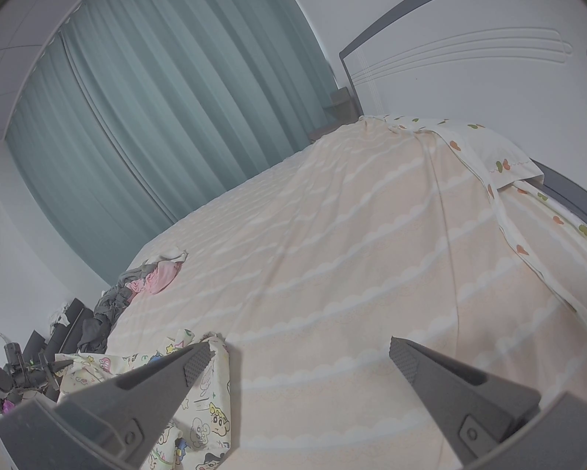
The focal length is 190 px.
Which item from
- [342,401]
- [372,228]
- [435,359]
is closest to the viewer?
[435,359]

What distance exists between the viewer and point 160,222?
158.2cm

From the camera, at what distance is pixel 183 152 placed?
130.7 cm

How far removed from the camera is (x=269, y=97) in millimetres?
1223

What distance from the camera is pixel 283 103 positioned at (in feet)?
4.147

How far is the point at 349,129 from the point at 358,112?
582 mm

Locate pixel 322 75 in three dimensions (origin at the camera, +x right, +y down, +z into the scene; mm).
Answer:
(206, -1176, 1171)

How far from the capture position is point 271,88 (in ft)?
3.893

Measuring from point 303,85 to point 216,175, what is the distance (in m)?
0.949

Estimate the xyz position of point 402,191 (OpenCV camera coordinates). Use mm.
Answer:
(173, -71, 279)

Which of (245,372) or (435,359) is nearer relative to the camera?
(435,359)

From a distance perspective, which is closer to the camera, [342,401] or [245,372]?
[342,401]

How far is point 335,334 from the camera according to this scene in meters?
0.220

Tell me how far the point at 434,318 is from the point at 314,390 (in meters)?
0.158

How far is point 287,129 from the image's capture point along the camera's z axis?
1377 mm

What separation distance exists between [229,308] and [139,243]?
78.10 inches

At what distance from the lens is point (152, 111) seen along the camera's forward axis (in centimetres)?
110.0

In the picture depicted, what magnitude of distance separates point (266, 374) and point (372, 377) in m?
0.137

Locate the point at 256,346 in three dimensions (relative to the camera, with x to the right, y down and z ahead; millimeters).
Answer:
(-56, 166, 257)

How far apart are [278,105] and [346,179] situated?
4.074ft

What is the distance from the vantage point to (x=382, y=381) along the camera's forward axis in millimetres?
153

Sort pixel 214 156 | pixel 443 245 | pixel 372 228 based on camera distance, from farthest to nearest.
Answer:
pixel 214 156 → pixel 372 228 → pixel 443 245

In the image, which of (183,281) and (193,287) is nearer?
(193,287)
